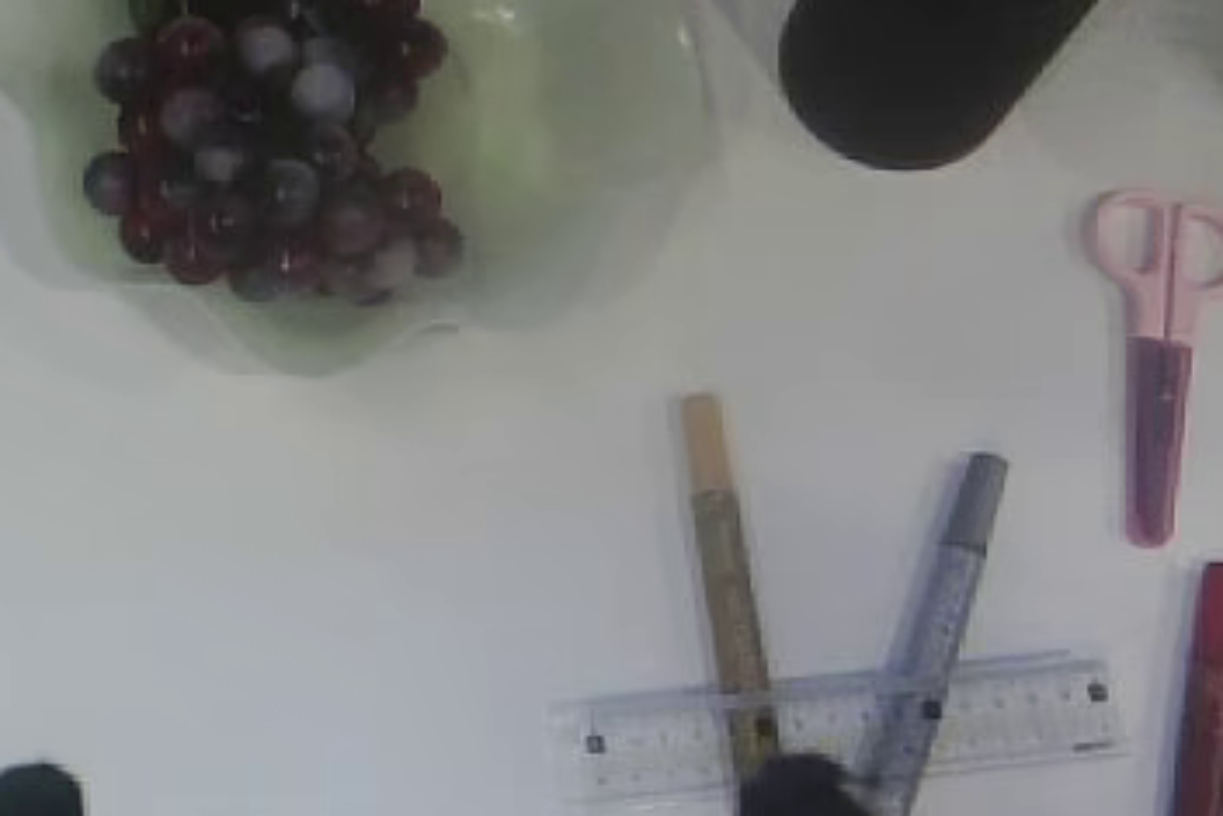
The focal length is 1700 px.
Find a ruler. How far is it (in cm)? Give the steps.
Pixel: (627, 748)
Endpoints: (558, 757), (1118, 703)
Apparent span = sqrt((1118 - 558)^2 + (757 - 703)^2) = 563 px
True span ≈ 16.8 cm
Distance from the camera = focal length * true span / apparent span = 1700 * 16.8 / 563 = 50.7 cm
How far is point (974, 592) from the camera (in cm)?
51.7
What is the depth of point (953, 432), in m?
0.540
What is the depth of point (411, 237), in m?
0.485
